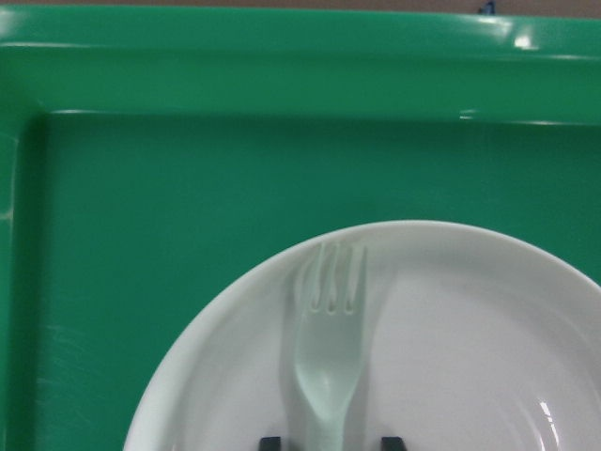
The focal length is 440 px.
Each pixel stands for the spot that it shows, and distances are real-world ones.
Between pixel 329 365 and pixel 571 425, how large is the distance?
3.45 inches

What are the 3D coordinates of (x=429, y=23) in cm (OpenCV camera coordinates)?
(3.9, -6.2, 13.2)

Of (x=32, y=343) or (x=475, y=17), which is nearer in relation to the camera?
(x=475, y=17)

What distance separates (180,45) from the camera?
130 mm

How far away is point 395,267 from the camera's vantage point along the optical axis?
15.0 cm

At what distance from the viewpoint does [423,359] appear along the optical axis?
15.3 cm

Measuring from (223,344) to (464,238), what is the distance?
0.086 meters

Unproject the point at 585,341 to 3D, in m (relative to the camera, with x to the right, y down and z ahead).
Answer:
(0.098, 0.039, 0.149)

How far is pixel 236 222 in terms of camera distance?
0.519ft

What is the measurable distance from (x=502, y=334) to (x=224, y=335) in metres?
0.096

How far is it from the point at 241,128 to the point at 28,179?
0.078 metres

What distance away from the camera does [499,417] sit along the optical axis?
15.2 centimetres

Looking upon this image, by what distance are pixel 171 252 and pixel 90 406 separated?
6.1 cm

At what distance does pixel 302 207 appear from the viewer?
15.9cm

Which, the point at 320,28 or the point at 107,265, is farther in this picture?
the point at 107,265

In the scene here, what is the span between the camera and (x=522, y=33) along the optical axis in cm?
13.2

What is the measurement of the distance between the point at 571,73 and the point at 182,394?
162 mm

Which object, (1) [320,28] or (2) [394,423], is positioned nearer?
(1) [320,28]

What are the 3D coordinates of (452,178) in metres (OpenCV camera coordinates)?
(0.056, -0.018, 0.161)

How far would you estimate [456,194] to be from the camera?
0.527 feet

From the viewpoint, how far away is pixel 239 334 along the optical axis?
5.73 inches
